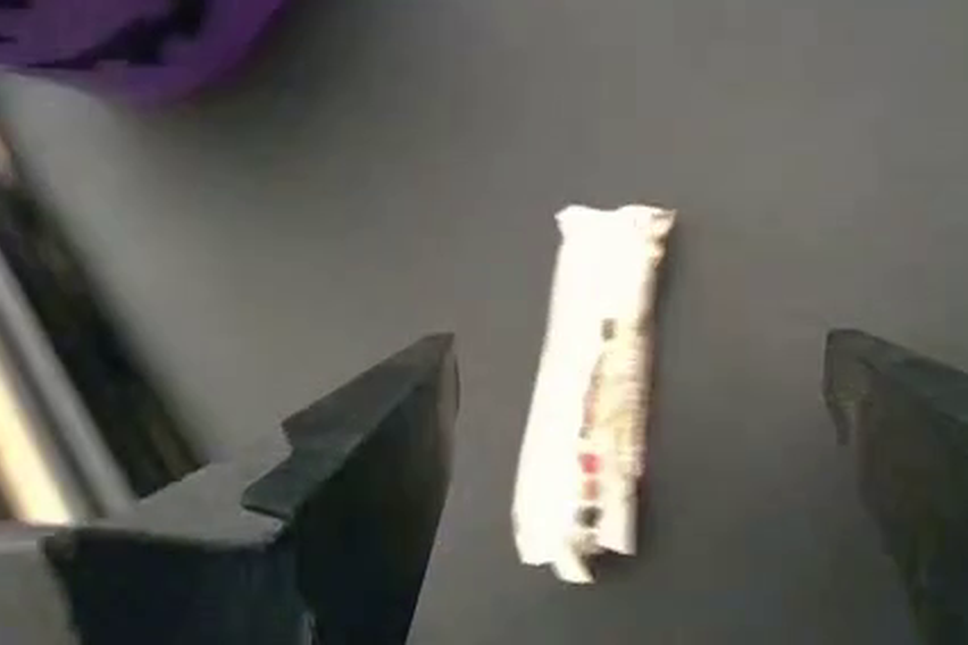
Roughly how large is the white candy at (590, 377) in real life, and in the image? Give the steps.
Physical span ≈ 7.8 cm
Edges: (567, 582), (610, 210)
Span in pixels = √((610 − 567)² + (582 − 210)²) = 374 px
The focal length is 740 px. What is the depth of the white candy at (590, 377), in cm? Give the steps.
Depth = focal length × physical span ÷ span in pixels = 740 × 7.8 ÷ 374 = 15.4 cm
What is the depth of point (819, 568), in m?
0.146
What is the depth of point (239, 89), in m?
0.225
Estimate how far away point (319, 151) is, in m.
0.209
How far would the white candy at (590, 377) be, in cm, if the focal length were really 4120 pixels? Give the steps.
Depth = focal length × physical span ÷ span in pixels = 4120 × 7.8 ÷ 374 = 85.9 cm
